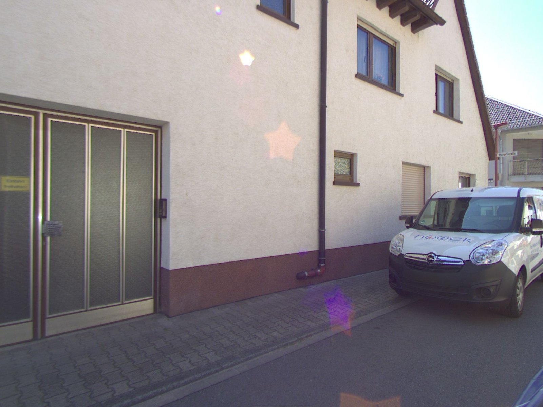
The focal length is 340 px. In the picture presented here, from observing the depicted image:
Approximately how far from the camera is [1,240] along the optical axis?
3.54 metres

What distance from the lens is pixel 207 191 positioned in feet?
15.7

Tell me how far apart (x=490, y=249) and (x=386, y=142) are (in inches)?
154

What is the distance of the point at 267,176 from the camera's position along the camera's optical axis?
18.0ft

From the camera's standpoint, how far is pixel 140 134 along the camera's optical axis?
4422mm

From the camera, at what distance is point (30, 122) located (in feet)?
12.1

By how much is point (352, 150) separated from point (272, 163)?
7.13 ft

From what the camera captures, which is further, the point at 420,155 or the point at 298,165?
the point at 420,155

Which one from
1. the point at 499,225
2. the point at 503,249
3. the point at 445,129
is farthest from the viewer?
the point at 445,129

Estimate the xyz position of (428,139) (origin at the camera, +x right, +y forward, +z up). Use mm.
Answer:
(4275, 9007, 1685)

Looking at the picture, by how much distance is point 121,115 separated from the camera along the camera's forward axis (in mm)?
4144

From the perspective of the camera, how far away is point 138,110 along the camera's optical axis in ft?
13.6

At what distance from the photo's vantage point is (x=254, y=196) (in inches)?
209

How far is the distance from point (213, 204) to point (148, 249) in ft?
3.38

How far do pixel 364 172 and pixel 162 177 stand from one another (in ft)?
14.2

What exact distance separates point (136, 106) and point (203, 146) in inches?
38.3

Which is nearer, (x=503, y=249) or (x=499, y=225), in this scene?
(x=503, y=249)

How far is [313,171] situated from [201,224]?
2416mm

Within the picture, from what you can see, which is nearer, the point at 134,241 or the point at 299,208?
the point at 134,241

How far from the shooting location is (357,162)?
7.05 meters

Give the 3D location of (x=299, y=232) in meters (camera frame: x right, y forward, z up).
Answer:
(0.49, 5.95, -0.50)

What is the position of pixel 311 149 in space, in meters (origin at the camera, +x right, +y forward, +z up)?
(0.74, 6.14, 0.95)

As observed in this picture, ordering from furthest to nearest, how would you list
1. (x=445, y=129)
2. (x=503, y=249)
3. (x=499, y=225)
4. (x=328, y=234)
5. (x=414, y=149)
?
(x=445, y=129) → (x=414, y=149) → (x=328, y=234) → (x=499, y=225) → (x=503, y=249)
